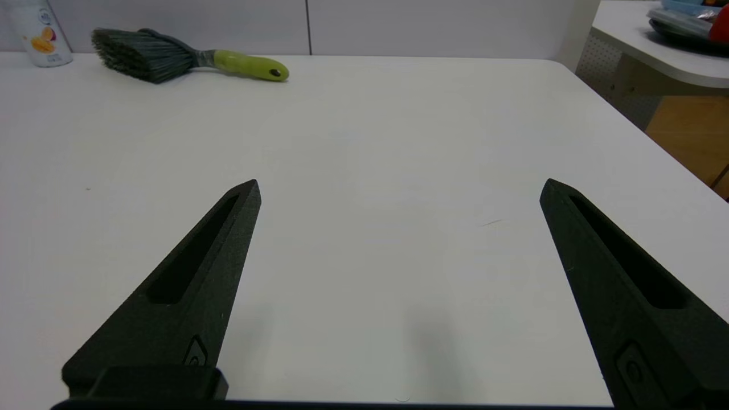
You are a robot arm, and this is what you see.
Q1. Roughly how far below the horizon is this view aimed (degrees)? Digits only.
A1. 39

